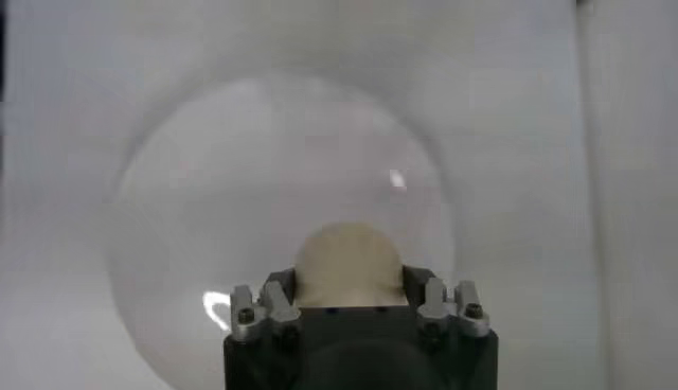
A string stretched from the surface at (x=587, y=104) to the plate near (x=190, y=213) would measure 44.6 cm.
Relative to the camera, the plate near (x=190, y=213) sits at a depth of 33.0 cm.
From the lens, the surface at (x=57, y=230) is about 32.4 cm away.
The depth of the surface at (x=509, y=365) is 36.2 cm.
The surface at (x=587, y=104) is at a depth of 39.4 cm.
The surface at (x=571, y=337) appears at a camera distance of 37.3 cm.
